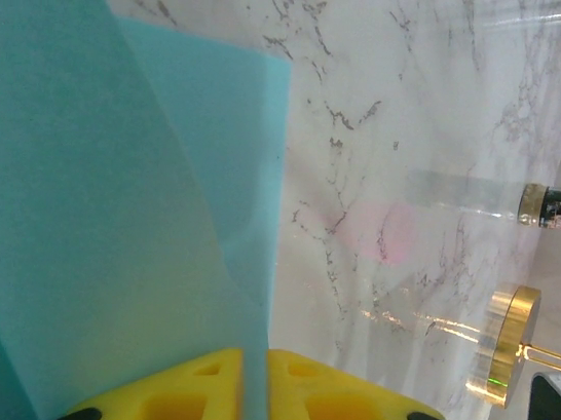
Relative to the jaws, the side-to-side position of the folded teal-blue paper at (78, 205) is 27 millimetres to the left.
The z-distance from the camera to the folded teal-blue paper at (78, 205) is 61 millimetres.
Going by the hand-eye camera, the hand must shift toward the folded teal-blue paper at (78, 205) up.
